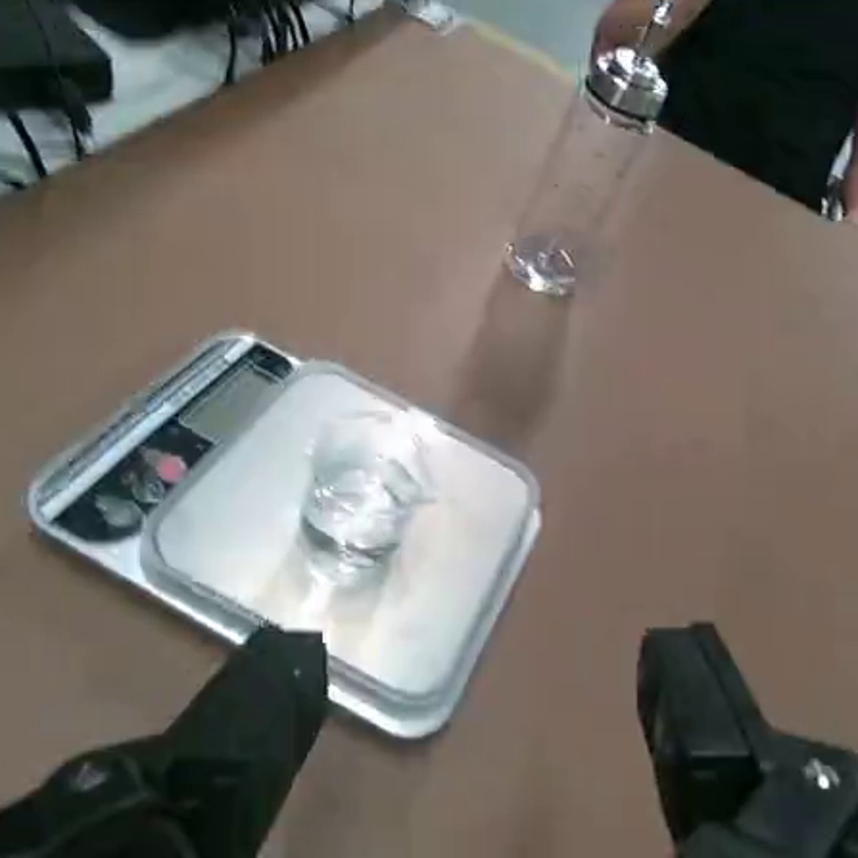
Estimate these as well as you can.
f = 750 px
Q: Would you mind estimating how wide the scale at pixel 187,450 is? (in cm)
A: 20.5 cm.
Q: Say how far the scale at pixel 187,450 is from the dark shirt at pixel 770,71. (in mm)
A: 1200 mm.
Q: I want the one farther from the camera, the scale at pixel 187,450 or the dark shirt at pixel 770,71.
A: The dark shirt.
